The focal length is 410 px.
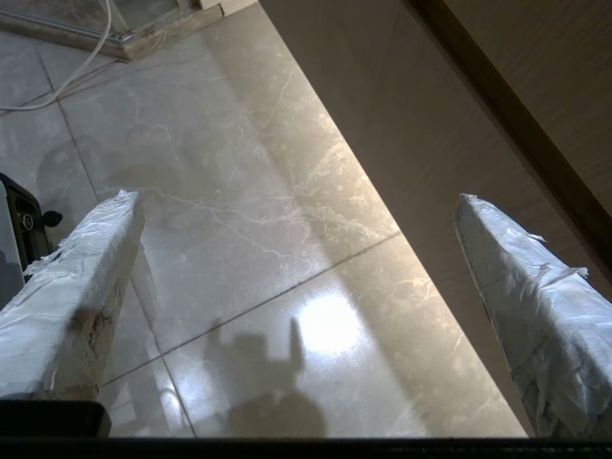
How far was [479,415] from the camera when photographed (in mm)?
689

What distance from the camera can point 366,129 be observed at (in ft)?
1.59

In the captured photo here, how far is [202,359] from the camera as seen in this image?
696 mm

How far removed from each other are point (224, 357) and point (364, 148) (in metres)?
0.42

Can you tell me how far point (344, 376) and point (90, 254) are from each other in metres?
0.66

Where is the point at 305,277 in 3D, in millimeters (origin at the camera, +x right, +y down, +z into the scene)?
(-3, 86, 737)

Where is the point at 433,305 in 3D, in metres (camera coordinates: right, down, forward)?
(0.218, 0.131, 0.731)

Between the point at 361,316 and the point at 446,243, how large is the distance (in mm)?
320

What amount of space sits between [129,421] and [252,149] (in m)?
0.54

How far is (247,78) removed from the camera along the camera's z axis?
2.752 ft

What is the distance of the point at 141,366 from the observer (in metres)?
0.69

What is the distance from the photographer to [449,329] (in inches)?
28.40

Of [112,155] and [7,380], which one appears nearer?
[7,380]

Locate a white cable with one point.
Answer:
[31, 108]

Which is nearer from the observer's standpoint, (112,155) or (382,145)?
(382,145)

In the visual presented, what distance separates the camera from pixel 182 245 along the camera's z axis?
0.75 metres

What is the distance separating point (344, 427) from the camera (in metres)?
0.68

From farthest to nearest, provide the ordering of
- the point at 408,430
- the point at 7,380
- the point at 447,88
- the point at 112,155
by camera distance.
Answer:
the point at 112,155, the point at 408,430, the point at 447,88, the point at 7,380
